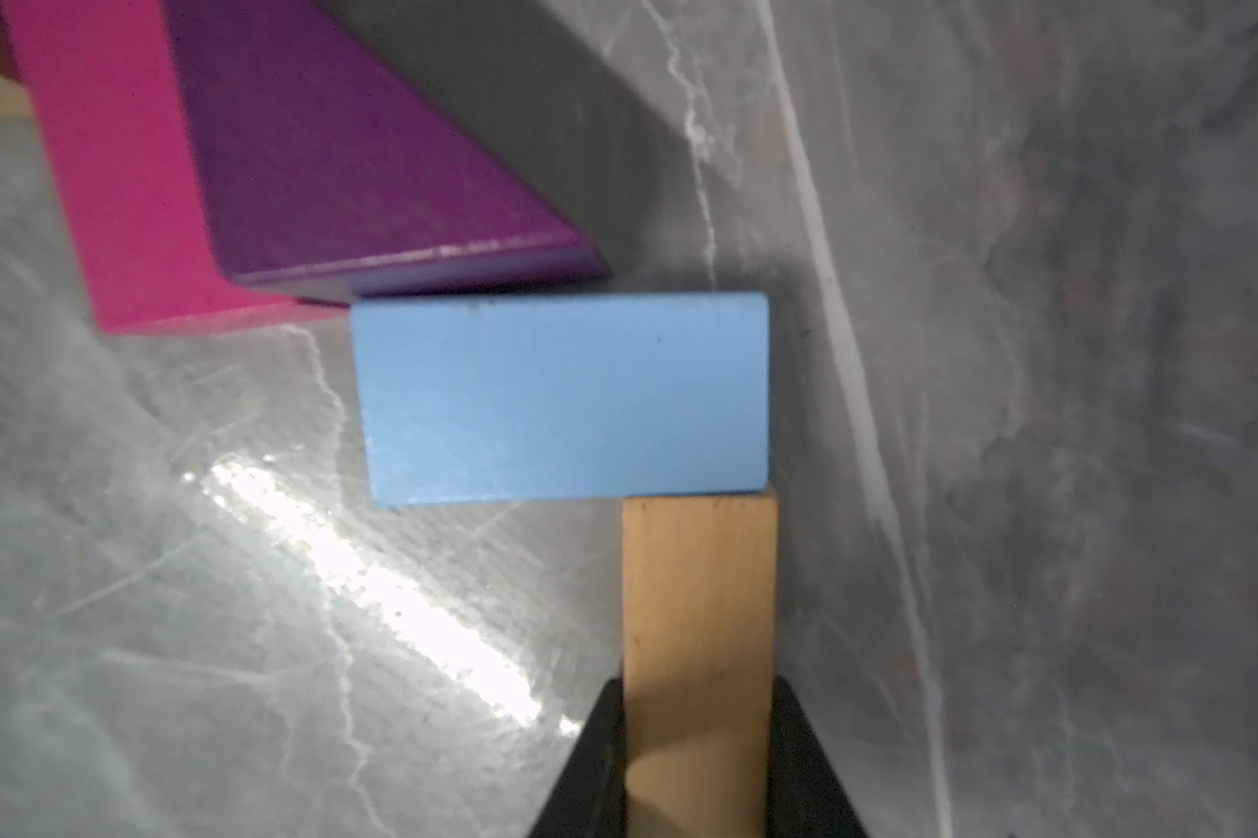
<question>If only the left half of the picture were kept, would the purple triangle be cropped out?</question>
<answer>No.</answer>
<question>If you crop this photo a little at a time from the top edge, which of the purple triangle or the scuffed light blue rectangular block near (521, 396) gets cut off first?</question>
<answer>The purple triangle.</answer>
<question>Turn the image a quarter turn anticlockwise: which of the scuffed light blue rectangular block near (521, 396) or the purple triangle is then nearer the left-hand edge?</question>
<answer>The purple triangle.</answer>
